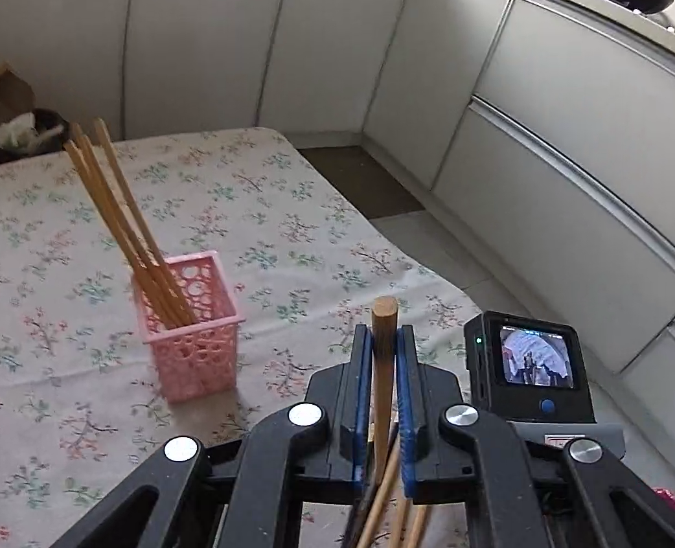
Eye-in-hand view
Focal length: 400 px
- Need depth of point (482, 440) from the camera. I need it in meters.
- Roughly 0.067 metres from the viewpoint.
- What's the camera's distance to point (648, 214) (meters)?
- Around 0.606 metres.
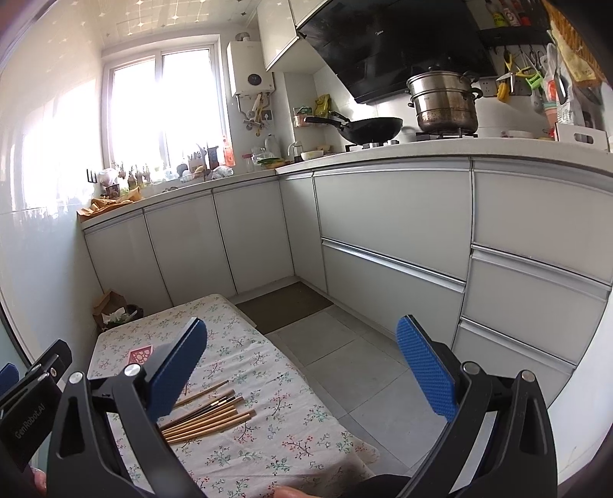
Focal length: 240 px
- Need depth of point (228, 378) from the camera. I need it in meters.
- Roughly 0.484 metres from the viewpoint.
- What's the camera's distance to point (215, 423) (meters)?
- Around 0.355 metres.
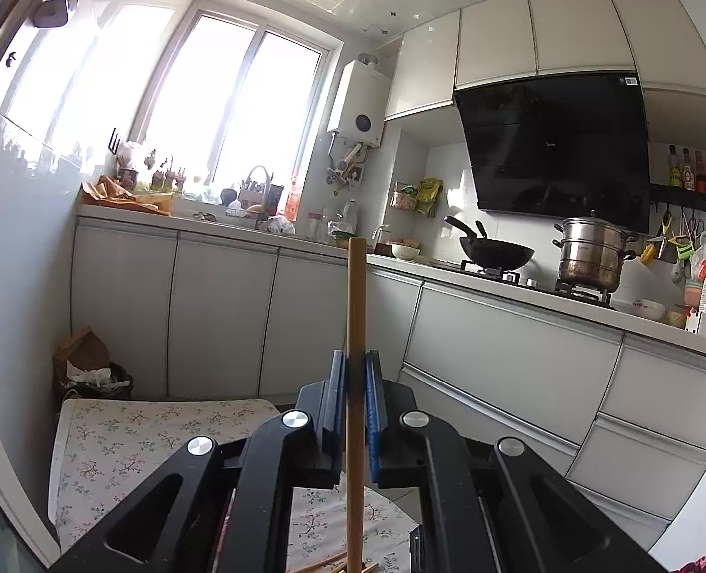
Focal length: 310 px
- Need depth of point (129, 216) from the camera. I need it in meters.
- Roughly 0.796 metres from the viewpoint.
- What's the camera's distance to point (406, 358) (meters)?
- Around 1.120 metres.
